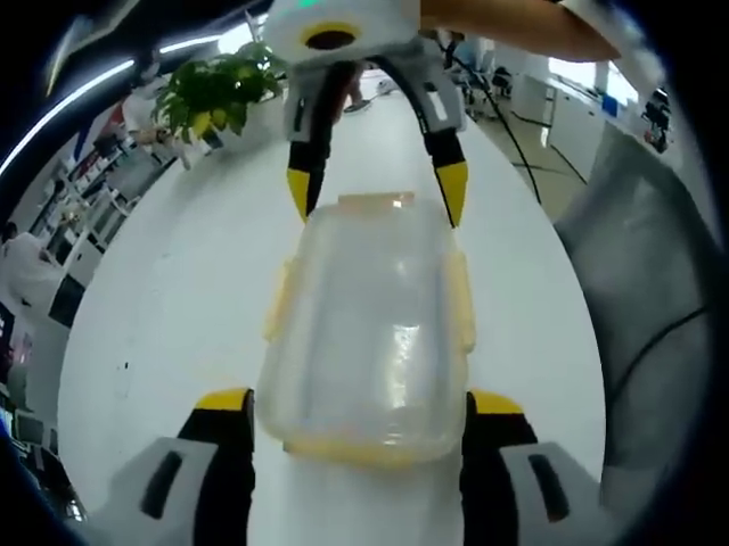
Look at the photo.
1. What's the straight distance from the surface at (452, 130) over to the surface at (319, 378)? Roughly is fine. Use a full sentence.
The surface at (319, 378) lies at a distance from the surface at (452, 130) of about 169 mm.
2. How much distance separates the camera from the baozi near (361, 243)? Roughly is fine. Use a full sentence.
I'd need a view that shows the baozi, and this one doesn't.
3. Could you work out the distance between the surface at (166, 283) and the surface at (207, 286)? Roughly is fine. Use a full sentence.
Between the surface at (166, 283) and the surface at (207, 286), the distance is 110 mm.
